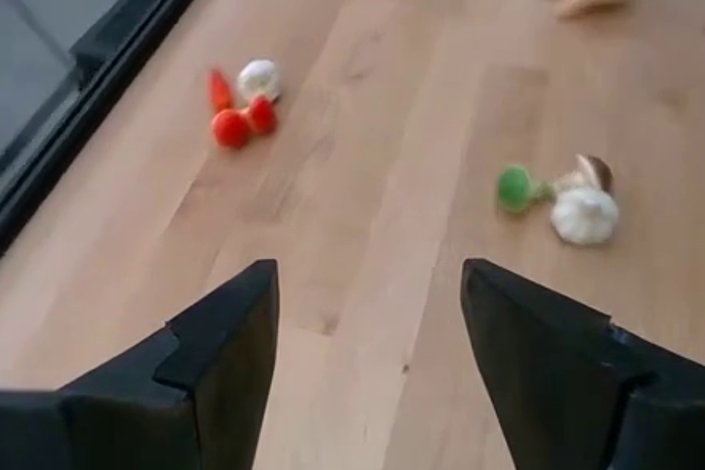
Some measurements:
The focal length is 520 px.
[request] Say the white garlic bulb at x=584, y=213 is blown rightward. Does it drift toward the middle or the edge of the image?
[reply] The edge.
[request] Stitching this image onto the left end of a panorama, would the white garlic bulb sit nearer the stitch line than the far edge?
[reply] Yes.
